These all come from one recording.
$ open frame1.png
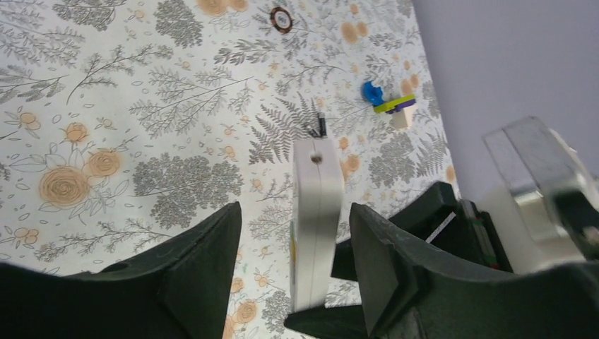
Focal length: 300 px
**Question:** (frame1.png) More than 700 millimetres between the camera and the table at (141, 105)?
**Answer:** No

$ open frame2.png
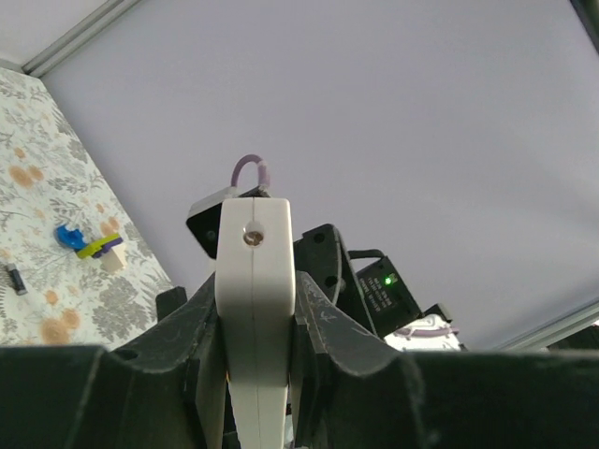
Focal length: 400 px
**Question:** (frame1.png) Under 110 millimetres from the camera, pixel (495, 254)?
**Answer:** No

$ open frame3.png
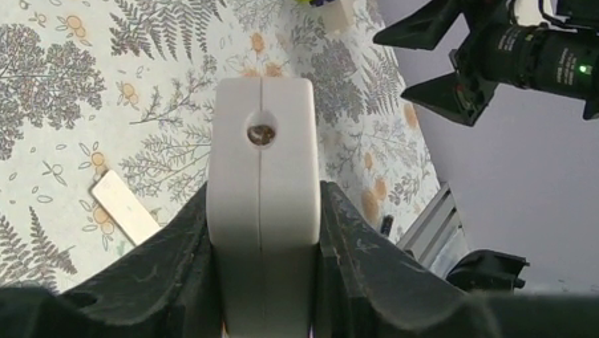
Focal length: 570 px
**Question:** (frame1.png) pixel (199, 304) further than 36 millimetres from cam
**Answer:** Yes

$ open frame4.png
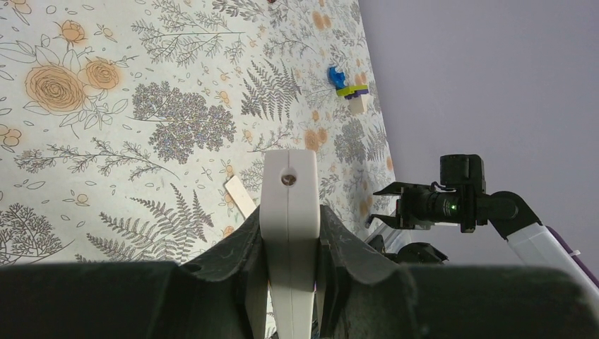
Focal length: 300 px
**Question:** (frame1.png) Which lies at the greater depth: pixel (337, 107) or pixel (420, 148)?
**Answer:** Pixel (420, 148)

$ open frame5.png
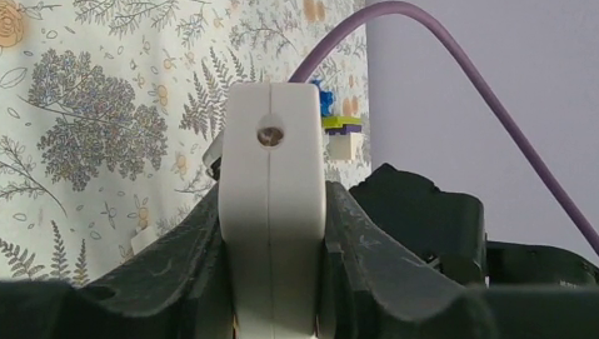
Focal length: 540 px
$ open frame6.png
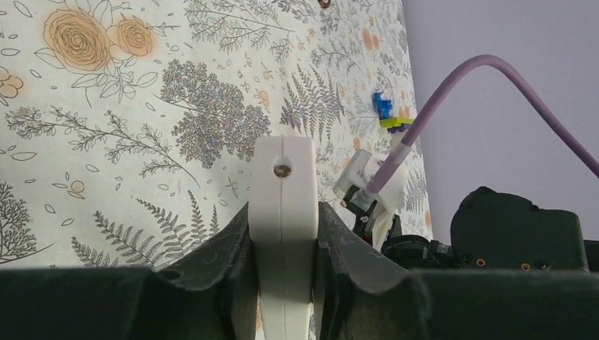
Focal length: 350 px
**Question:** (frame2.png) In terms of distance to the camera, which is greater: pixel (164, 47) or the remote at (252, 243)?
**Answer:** Pixel (164, 47)

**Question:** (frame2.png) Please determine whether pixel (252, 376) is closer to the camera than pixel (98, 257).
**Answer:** Yes

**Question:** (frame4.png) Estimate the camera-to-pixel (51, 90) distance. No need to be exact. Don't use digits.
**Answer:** Two hundred forty-six millimetres

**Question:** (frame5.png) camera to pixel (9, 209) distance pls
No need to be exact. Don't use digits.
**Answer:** Three hundred millimetres

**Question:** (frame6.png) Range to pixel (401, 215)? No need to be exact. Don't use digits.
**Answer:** Six hundred fifty-seven millimetres

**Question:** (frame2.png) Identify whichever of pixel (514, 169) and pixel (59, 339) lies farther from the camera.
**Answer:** Pixel (514, 169)

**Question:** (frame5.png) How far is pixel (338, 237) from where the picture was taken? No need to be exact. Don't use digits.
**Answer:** One hundred three millimetres

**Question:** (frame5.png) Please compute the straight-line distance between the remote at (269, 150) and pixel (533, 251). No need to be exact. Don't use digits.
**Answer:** Two hundred forty-two millimetres

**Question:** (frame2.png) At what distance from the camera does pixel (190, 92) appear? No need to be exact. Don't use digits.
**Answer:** Eight hundred twenty-seven millimetres

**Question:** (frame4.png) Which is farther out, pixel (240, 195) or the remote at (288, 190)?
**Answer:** Pixel (240, 195)

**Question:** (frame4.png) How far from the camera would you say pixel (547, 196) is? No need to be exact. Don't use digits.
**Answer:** Six hundred eighty-eight millimetres

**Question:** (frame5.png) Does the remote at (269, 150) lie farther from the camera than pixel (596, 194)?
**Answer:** No

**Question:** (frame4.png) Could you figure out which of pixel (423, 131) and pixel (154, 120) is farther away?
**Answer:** Pixel (423, 131)

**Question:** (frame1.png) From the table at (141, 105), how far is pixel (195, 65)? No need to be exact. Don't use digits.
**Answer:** Eighty-eight millimetres

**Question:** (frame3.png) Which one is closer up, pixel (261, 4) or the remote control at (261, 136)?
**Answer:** The remote control at (261, 136)

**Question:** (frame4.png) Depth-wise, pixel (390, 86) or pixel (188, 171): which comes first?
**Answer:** Pixel (188, 171)

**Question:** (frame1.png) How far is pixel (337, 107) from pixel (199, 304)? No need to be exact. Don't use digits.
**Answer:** Four hundred seventy-three millimetres

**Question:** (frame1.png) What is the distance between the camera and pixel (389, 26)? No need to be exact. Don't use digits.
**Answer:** Six hundred thirty-five millimetres

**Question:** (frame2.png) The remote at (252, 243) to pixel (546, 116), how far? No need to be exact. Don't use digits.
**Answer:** Eight hundred seventy-four millimetres

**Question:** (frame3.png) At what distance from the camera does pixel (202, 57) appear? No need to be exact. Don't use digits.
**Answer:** Four hundred eighty-five millimetres

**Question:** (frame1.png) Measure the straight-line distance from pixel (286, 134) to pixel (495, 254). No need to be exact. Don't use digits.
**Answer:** Three hundred forty millimetres

